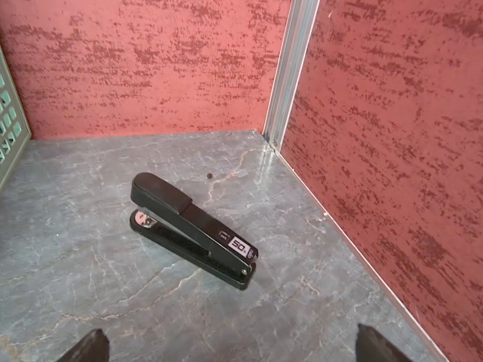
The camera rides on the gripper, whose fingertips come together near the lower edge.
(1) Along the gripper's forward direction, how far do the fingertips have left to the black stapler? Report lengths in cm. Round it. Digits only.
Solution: 15
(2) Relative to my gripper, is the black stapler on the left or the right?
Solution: left
